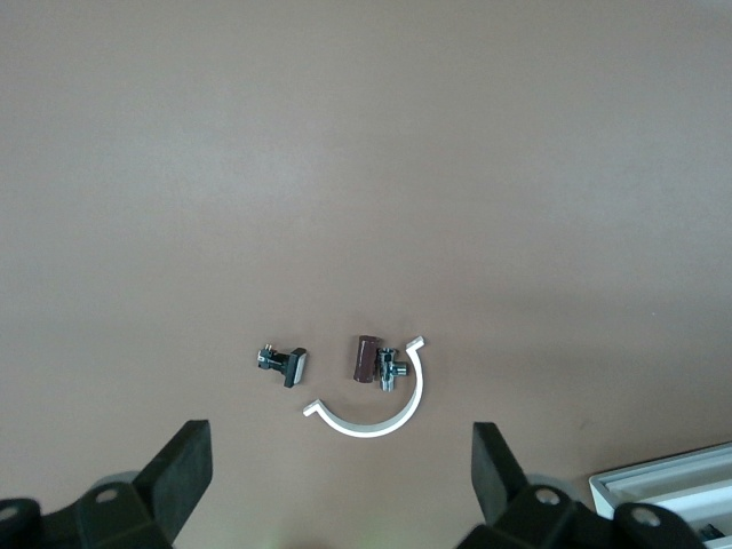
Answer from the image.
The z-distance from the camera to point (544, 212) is 0.602 metres.
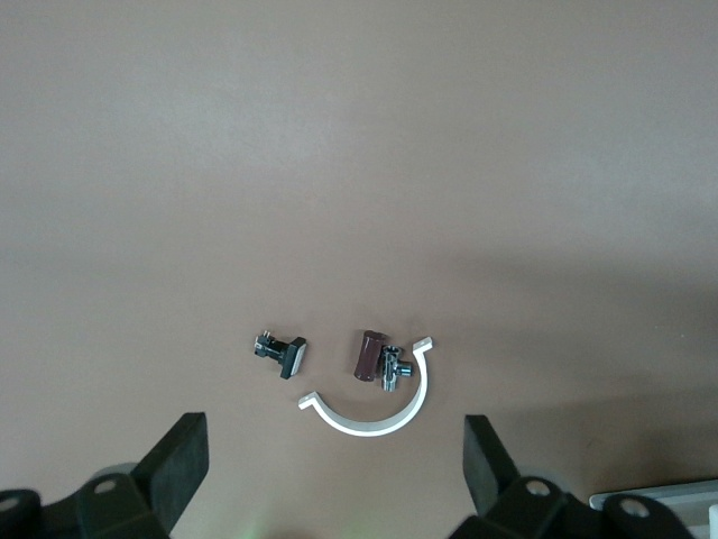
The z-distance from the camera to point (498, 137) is 0.524 metres.
